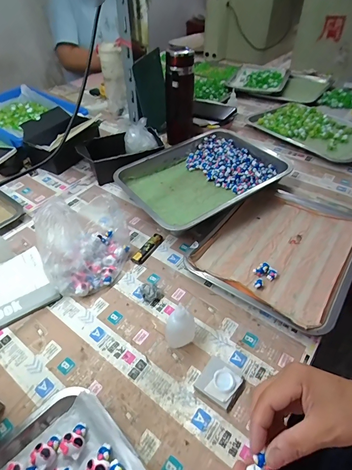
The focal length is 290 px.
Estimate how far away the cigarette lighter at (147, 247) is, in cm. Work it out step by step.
Edges: (161, 235), (134, 263)
True size ≈ 7.6 cm
Apparent size = sqrt((161 - 134)^2 + (263 - 235)^2) = 39 px
Depth = focal length * true size / apparent size = 290 * 7.6 / 39 = 56.5 cm
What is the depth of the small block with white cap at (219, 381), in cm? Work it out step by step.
Edges: (202, 370), (239, 396)
True size ≈ 6.0 cm
Apparent size = sqrt((239 - 202)^2 + (396 - 370)^2) = 45 px
Depth = focal length * true size / apparent size = 290 * 6.0 / 45 = 38.7 cm
